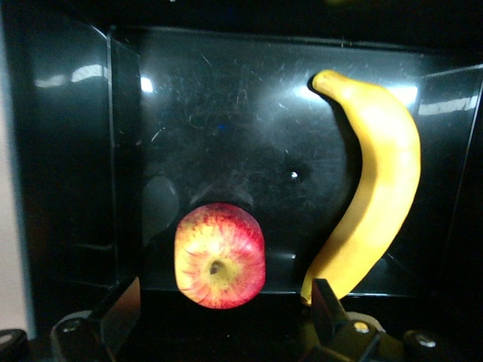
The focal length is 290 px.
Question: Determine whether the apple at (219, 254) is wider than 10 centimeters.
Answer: Nope

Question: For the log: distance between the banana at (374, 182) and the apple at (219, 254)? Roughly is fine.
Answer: 13 centimeters

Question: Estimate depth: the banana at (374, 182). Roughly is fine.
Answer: 22 centimeters

